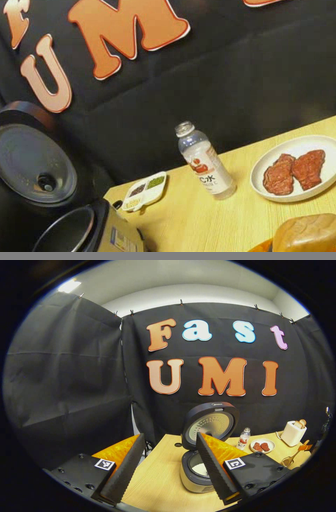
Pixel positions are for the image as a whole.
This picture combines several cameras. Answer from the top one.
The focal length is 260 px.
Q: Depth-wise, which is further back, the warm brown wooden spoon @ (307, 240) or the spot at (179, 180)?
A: The spot at (179, 180) is more distant.
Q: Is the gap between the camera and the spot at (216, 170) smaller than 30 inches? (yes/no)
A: yes
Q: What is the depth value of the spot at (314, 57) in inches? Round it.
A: Approximately 22 inches.
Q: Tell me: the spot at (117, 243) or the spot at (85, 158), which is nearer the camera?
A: The spot at (117, 243).
